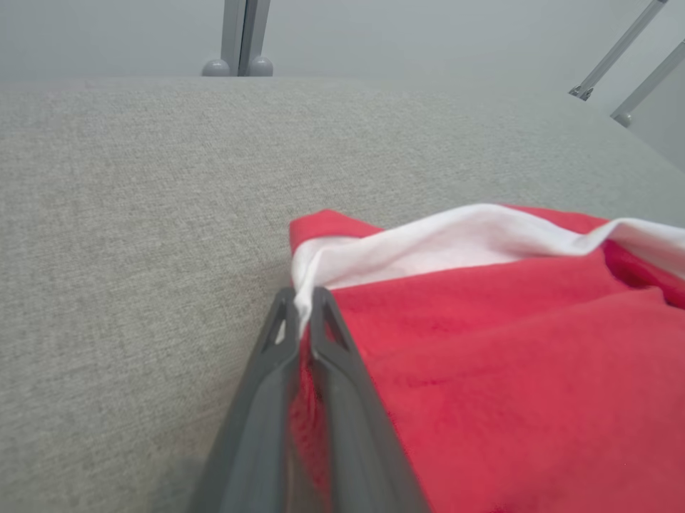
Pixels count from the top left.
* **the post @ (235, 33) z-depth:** 490 mm
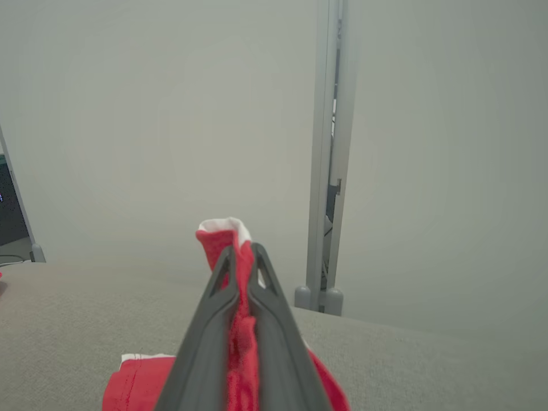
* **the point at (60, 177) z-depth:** 802 mm
